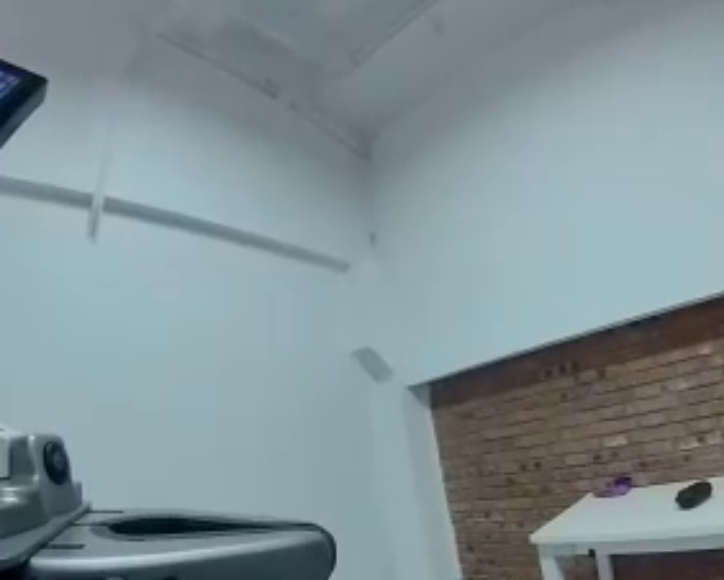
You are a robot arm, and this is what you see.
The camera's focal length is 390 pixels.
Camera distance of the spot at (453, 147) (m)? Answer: I'd say 1.90 m.
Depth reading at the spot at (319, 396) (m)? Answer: 1.76 m.
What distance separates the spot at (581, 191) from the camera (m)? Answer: Around 1.37 m.
